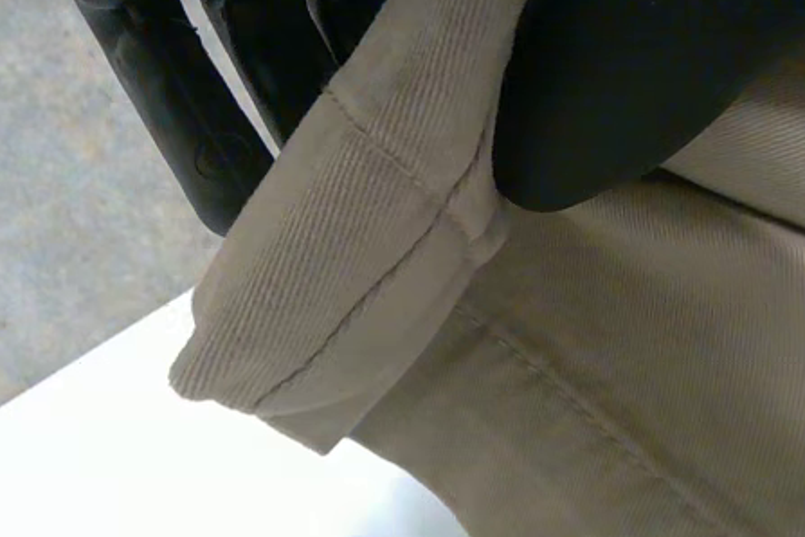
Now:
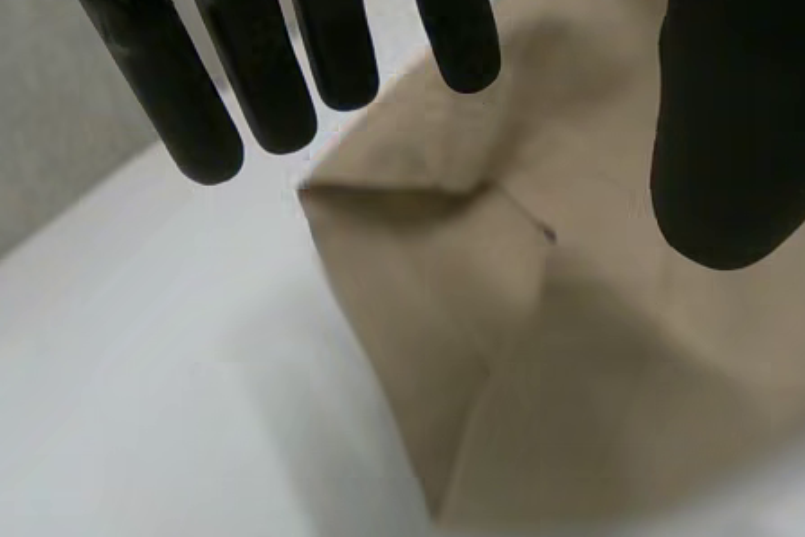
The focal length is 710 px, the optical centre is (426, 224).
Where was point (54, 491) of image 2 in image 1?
out of view
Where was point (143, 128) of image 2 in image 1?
[181, 273]
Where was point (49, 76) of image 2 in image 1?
[99, 217]
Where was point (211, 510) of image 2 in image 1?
out of view
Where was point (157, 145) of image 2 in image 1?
[191, 290]
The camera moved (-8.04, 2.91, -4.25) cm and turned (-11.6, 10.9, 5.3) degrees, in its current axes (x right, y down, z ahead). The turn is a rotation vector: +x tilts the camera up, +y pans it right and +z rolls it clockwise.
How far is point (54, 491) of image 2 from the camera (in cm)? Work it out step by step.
Same point in image 1: out of view, so can't triangulate
Estimated depth ≈ 31.1 cm
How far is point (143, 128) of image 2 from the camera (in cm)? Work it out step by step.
Same point in image 1: (181, 273)
Lens distortion: small
With the camera's turn undone = (181, 273) rotated by (11.6, -10.9, -5.3) degrees = (15, 158)
Parallax in x = 15 - 143 = -128 px
Pixels from centre = 15 - 426 = -411 px
Depth = (focal length × move right - pixels from centre × move ahead) / parallax = (710 × (-8.04) - (-411) × (-4.25)) / (-128) = (-5708.4 - 1746.75) / (-128) = -7455.15 / (-128) = 58.2 cm
